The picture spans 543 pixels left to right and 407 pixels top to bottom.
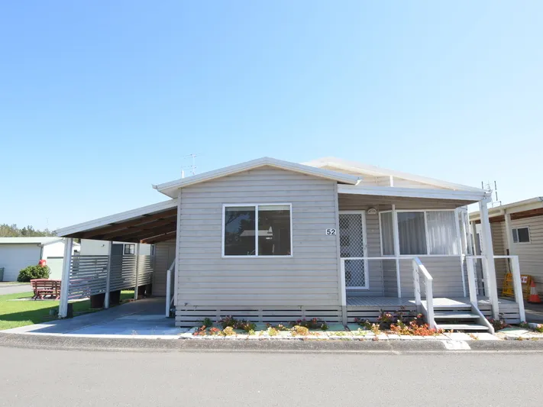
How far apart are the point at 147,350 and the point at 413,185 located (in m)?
9.42

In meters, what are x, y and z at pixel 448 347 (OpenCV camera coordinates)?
(3.18, 2.58, 5.98)

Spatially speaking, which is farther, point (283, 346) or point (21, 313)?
point (21, 313)

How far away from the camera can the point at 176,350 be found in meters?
6.12

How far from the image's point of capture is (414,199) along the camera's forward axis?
335 inches

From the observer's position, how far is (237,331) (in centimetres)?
702

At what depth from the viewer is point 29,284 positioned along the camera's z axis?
22.3 metres

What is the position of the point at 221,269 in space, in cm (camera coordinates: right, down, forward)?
(-117, 153, 775)

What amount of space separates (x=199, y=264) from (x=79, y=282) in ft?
15.5

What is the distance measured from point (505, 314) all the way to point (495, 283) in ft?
2.51

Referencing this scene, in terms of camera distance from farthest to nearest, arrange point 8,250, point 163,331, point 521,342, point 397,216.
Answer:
point 8,250
point 397,216
point 163,331
point 521,342

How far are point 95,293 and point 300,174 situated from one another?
798 centimetres

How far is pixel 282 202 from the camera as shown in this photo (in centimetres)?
788

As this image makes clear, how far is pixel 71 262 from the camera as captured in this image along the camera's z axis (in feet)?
31.8

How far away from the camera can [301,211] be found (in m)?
7.84

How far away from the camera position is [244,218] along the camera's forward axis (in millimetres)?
7926

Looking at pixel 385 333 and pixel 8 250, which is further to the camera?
pixel 8 250

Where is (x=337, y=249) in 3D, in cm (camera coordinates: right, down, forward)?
(153, 105, 766)

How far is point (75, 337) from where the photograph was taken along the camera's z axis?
21.7 feet

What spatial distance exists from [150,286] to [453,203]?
12840mm

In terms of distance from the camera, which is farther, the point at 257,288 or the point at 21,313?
the point at 21,313

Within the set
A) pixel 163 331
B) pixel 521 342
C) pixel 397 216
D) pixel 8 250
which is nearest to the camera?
pixel 521 342

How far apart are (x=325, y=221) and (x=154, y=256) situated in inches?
408
